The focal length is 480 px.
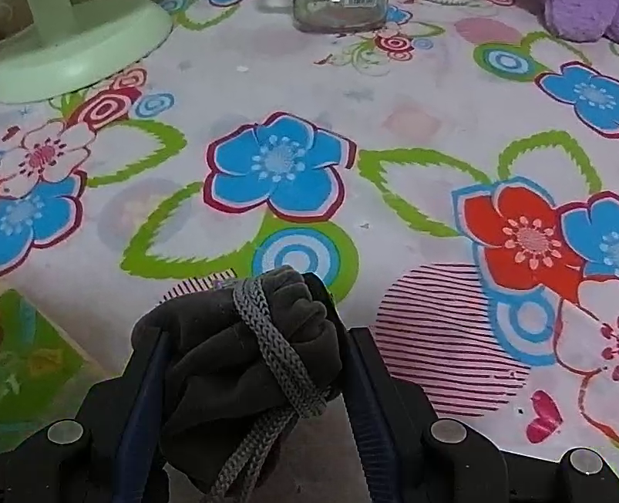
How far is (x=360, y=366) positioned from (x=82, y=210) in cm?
17.5

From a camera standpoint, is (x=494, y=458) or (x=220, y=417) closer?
(x=494, y=458)

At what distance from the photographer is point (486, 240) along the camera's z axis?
0.193 m

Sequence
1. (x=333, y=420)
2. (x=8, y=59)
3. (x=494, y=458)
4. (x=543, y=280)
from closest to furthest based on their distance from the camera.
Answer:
(x=494, y=458), (x=333, y=420), (x=543, y=280), (x=8, y=59)

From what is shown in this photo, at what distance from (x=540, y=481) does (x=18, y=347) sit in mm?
156

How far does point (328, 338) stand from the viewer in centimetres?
11.0

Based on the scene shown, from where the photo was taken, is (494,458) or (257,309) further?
(257,309)

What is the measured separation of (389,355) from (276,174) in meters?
0.107

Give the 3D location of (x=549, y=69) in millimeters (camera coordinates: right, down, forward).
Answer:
(174, -124, 289)

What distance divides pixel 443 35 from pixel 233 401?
0.317 metres

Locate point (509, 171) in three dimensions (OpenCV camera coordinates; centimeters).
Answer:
(10.1, -3.8, 22.0)

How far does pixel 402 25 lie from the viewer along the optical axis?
0.338 m

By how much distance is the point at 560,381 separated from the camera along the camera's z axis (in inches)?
5.85

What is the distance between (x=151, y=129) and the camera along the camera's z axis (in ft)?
0.850

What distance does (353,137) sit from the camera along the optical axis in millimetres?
242

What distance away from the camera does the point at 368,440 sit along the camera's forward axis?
9.2cm

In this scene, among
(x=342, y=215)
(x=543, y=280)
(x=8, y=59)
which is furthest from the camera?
(x=8, y=59)

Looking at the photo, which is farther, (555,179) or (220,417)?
(555,179)

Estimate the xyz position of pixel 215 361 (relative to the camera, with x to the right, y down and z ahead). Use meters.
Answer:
(-0.022, 0.026, 0.108)

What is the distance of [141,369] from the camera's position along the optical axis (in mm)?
96

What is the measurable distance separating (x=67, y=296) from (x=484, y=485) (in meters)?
0.176

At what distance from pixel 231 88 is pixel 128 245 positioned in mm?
133

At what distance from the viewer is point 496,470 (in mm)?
70
